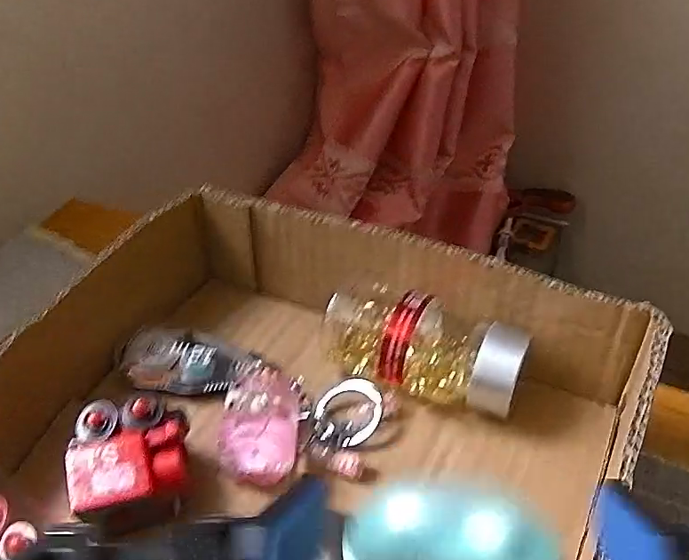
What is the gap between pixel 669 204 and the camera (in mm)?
940

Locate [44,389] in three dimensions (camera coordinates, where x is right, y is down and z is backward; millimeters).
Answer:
(-143, 48, -288)

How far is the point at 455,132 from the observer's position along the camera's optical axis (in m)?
0.776

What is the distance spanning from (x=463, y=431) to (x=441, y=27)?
1.699 feet

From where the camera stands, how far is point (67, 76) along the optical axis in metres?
0.529

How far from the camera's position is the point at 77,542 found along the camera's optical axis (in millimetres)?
86

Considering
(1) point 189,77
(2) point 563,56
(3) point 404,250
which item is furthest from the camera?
(2) point 563,56

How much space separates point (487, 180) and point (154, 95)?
1.443 ft

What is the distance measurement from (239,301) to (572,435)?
0.193 meters

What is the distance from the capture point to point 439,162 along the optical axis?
0.783m

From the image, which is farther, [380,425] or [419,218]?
[419,218]

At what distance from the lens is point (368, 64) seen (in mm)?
748

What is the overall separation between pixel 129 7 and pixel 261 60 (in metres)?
0.222

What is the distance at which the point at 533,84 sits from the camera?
965mm

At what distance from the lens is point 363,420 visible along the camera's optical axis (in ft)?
0.959

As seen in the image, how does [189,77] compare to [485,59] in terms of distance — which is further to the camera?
[485,59]

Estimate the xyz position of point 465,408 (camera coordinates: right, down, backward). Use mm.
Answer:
(57, 60, -304)

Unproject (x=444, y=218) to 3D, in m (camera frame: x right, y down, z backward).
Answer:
(0.130, -0.082, -0.864)

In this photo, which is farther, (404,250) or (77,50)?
(77,50)

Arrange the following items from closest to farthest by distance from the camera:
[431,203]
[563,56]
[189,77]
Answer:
[189,77], [431,203], [563,56]

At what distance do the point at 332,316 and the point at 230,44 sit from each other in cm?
49.9

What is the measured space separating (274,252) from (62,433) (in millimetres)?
144

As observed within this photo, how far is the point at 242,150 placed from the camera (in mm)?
786
